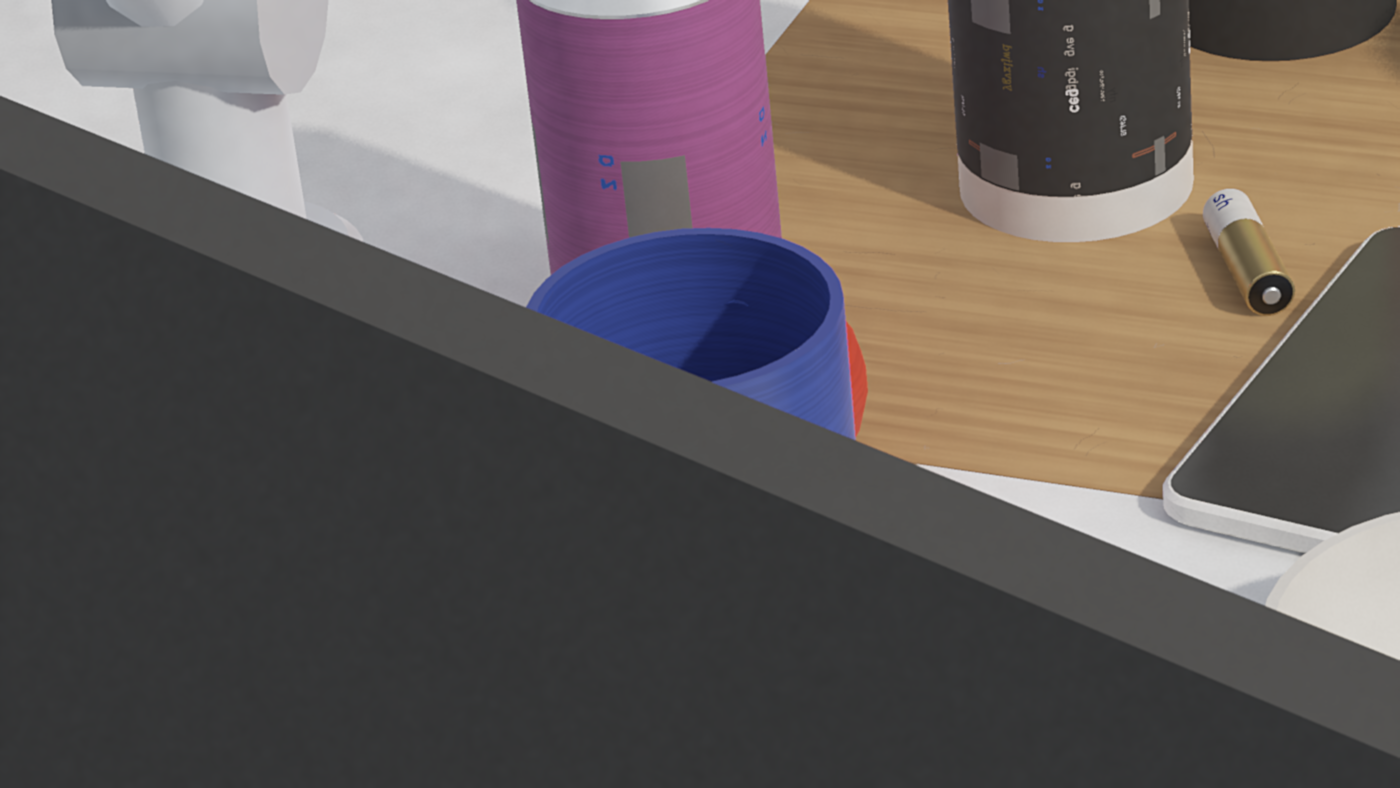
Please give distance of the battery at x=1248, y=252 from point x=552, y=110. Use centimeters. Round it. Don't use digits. twenty centimetres
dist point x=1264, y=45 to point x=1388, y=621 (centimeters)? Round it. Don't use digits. thirty-two centimetres
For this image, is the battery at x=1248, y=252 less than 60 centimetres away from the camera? no
